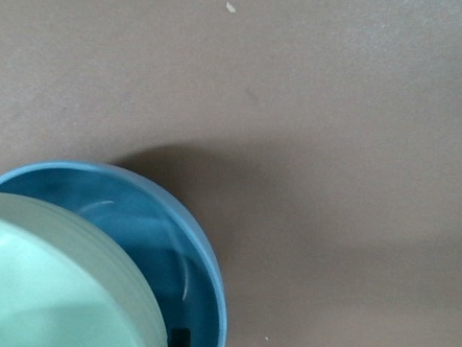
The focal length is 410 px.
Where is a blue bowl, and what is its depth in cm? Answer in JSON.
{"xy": [143, 217], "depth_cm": 21.0}
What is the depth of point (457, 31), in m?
0.17
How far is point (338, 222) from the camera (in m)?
0.20
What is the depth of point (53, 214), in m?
0.13
